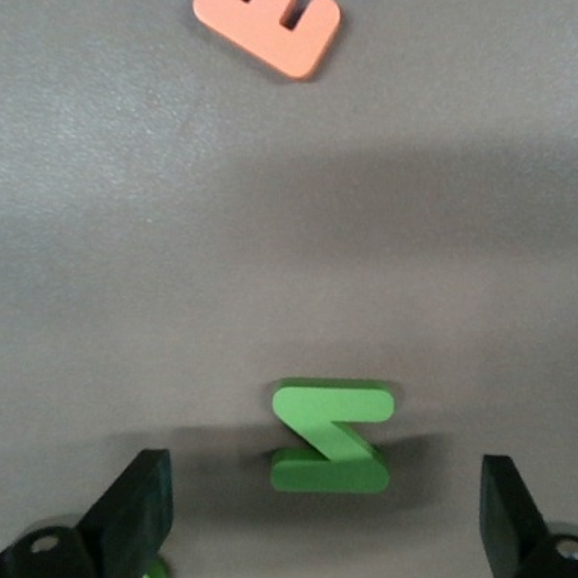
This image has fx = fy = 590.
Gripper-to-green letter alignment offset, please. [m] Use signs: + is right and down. (-0.002, -0.025)
